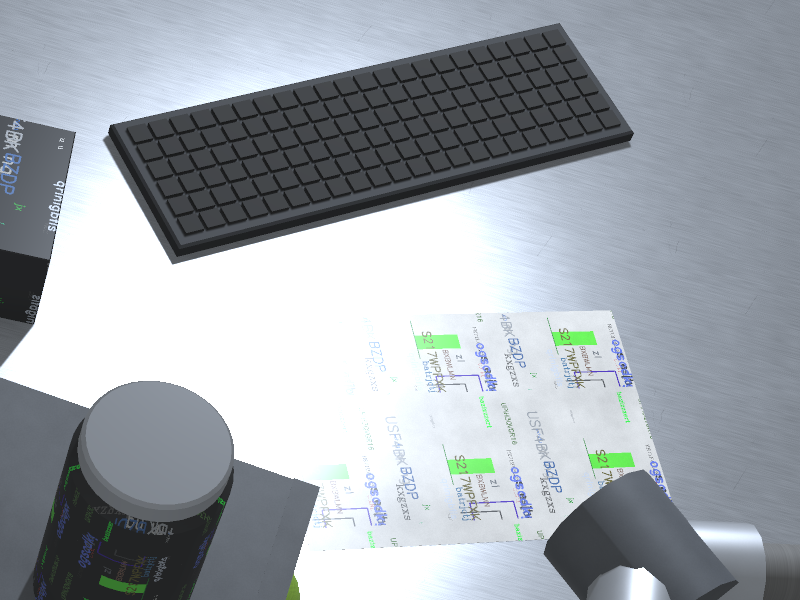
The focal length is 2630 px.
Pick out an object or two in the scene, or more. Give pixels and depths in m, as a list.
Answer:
- keyboard (366, 137): 2.148 m

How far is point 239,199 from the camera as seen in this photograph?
207.1 centimetres

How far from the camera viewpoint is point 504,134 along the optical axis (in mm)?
2189

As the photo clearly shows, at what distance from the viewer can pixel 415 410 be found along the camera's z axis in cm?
200.9

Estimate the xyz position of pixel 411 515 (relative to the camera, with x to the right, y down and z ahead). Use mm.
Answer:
(9, 160, 1949)

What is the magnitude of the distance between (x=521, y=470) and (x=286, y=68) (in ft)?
1.373

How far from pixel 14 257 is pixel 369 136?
1.198 feet

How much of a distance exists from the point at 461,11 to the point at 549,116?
0.141m

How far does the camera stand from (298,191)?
2.090 m

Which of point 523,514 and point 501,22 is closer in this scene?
point 523,514

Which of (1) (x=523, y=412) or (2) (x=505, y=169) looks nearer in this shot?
(1) (x=523, y=412)

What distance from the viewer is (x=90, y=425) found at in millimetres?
1320

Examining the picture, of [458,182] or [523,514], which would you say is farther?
[458,182]

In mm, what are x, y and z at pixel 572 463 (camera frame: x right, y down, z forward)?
(132, 125, 2017)

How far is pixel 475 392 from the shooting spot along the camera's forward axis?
203.5 cm

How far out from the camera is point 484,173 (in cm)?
216.5

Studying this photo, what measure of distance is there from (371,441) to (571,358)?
0.196m

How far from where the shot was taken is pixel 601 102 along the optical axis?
223.8 centimetres
